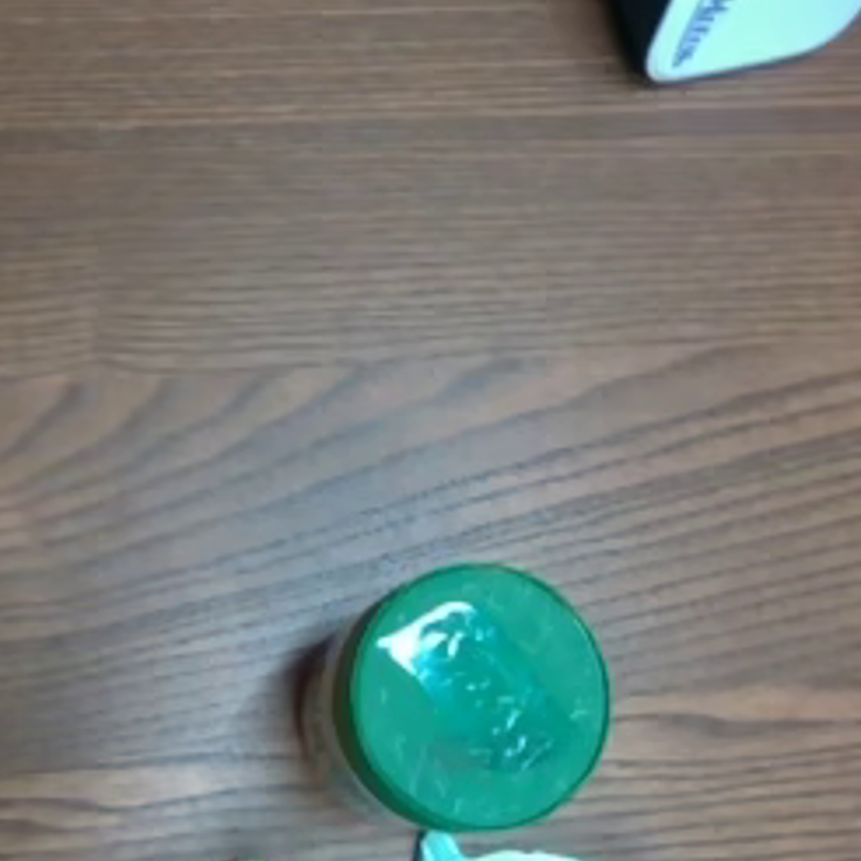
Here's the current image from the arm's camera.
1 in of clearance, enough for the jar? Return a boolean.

False

